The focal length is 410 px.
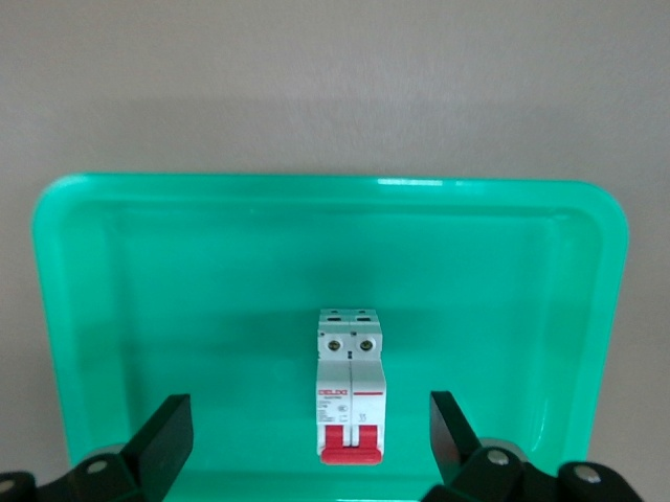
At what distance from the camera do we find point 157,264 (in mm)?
256

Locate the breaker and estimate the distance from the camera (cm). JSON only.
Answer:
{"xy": [352, 383], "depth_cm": 20.6}

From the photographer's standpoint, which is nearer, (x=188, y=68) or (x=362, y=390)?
(x=362, y=390)

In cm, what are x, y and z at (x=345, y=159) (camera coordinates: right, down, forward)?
(0.5, -5.5, 24.1)

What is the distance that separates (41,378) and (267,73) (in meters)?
0.25

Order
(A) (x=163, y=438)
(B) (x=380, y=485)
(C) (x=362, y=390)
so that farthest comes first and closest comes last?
1. (B) (x=380, y=485)
2. (C) (x=362, y=390)
3. (A) (x=163, y=438)

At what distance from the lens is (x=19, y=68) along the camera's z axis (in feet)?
0.74

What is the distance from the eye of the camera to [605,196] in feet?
0.71

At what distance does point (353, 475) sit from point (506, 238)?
20.1 cm

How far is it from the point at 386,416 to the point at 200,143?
219 mm

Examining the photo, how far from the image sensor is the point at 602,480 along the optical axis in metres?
0.09

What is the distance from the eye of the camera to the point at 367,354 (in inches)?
8.90

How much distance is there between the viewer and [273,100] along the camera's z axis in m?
0.23

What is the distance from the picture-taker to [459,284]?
26.0cm

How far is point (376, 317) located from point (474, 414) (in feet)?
0.36

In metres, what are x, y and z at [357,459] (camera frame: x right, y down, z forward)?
(0.010, 0.107, 0.207)

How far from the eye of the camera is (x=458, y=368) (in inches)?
10.83

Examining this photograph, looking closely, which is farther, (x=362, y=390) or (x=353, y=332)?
(x=353, y=332)
